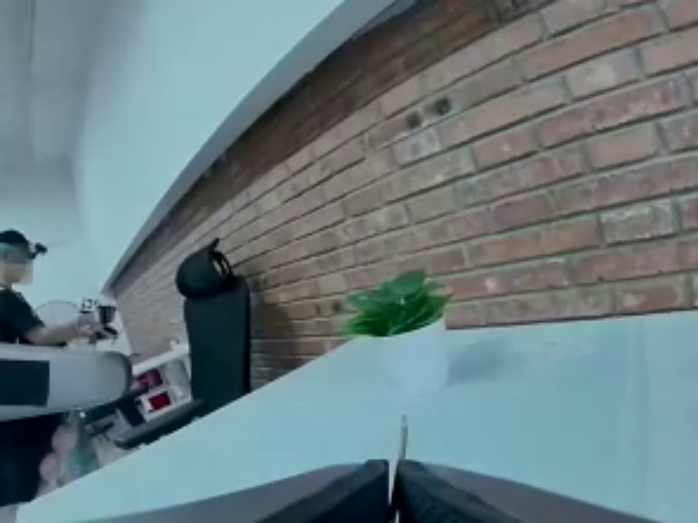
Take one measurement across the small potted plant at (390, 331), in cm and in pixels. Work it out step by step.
Real size ~ 13.1 cm
Opposite edges: (347, 330), (444, 333)
Size in pixels = sqrt((444 - 347)**2 + (333 - 330)**2) = 97 px
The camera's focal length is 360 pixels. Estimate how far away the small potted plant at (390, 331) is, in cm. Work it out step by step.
Depth = focal length * real size / size in pixels = 360 * 13.1 / 97 = 48.6 cm
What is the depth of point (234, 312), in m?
1.030
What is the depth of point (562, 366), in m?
0.440
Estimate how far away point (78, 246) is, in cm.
314.9
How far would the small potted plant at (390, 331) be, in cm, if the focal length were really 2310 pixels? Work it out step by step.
Depth = focal length * real size / size in pixels = 2310 * 13.1 / 97 = 312.0 cm
